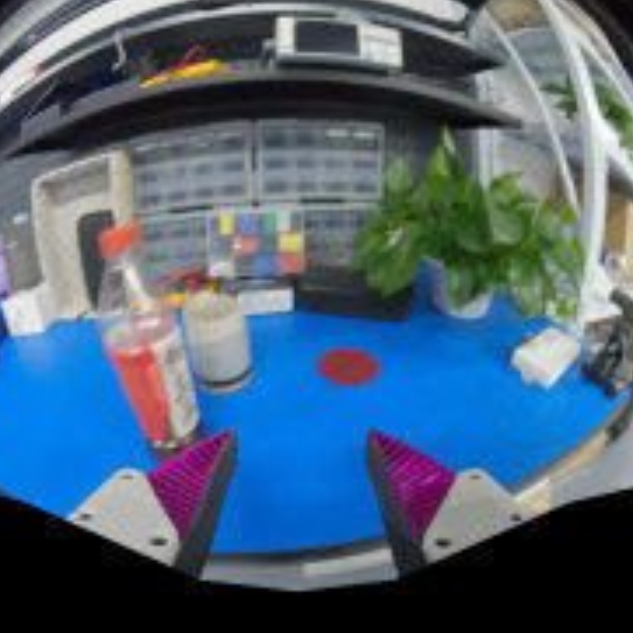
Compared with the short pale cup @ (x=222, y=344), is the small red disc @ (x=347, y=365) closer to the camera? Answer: No.
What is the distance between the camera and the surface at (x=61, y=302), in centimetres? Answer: Looking through the camera, the surface at (x=61, y=302) is about 55.7 cm away.
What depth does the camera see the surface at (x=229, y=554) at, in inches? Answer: Looking through the camera, the surface at (x=229, y=554) is about 7.1 in away.
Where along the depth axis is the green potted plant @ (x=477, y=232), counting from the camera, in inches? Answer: Seen from the camera, the green potted plant @ (x=477, y=232) lies at a depth of 15.2 in.
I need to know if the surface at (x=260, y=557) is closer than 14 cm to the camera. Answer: No.
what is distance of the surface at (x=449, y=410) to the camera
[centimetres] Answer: The z-distance from the camera to the surface at (x=449, y=410) is 33.4 cm.
